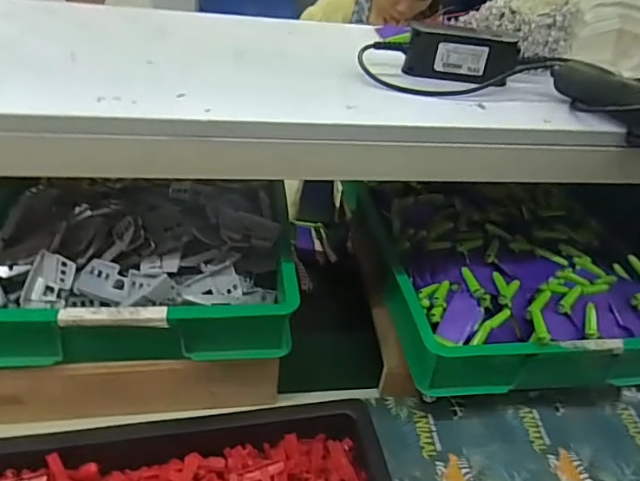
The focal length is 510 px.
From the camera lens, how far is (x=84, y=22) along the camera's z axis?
24.15 inches

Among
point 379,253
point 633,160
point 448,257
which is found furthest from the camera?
point 379,253

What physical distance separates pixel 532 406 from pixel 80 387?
0.553m

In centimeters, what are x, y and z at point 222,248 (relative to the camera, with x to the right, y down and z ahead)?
(-11.4, 1.0, 59.6)

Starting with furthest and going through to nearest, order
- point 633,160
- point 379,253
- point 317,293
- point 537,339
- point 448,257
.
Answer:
1. point 317,293
2. point 379,253
3. point 448,257
4. point 537,339
5. point 633,160

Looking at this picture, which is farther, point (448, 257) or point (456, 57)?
point (448, 257)

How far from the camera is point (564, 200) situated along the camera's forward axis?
85.7 centimetres

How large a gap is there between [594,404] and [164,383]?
560 mm

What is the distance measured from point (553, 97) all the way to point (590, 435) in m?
0.416

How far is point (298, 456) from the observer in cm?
50.5

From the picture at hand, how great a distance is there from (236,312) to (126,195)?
25.5cm

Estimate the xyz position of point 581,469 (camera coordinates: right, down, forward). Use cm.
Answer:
(30.9, 27.0, 60.6)

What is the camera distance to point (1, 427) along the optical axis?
0.585 meters

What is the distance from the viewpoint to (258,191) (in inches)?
28.42

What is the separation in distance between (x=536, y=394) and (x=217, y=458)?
1.362 ft

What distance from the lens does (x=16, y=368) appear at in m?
0.540

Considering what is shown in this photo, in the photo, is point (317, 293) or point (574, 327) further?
point (317, 293)

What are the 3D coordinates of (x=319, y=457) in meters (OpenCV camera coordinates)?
(0.000, 0.215, 0.507)

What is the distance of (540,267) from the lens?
0.647m

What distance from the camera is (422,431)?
2.015ft

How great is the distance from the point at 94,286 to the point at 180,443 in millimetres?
182

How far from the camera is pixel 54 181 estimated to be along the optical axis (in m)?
0.673

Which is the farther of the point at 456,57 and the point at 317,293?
the point at 317,293
